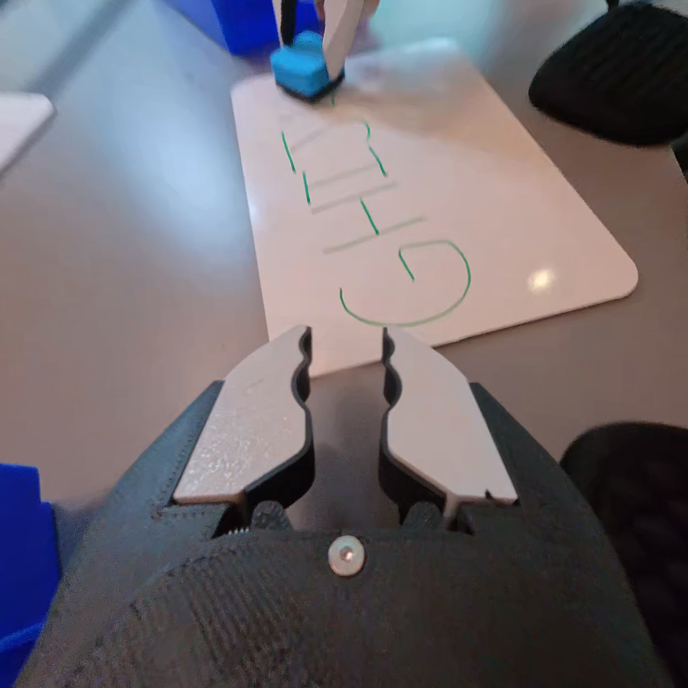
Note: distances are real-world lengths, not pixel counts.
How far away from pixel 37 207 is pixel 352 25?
0.950 feet

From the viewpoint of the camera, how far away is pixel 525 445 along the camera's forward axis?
0.07m

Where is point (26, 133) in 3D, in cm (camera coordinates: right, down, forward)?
(-29.9, -19.9, 29.4)

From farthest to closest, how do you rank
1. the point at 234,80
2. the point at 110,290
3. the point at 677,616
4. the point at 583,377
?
the point at 234,80 → the point at 110,290 → the point at 583,377 → the point at 677,616

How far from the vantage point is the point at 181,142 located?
0.28 metres

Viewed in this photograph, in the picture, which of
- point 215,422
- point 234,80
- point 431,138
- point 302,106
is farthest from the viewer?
point 234,80

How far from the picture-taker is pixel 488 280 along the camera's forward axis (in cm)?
19.1

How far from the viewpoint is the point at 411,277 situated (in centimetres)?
19.6

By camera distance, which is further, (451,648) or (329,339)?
(329,339)

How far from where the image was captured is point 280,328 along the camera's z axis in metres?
0.19

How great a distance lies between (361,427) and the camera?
160mm

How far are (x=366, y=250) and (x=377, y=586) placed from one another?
7.57 inches

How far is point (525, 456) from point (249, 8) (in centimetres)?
45.2

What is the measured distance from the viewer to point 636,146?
0.23 m

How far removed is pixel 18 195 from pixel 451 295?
0.36m

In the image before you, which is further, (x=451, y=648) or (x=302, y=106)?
(x=302, y=106)

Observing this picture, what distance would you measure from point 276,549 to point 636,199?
0.30 m

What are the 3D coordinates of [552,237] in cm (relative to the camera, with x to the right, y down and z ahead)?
(13.9, -7.1, 20.1)

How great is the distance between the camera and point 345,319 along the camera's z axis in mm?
187

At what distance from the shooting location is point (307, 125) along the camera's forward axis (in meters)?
0.27

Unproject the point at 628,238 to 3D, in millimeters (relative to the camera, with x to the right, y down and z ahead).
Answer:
(186, -69, 196)

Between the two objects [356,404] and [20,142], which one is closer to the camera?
[356,404]

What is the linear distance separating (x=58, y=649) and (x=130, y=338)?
0.18m
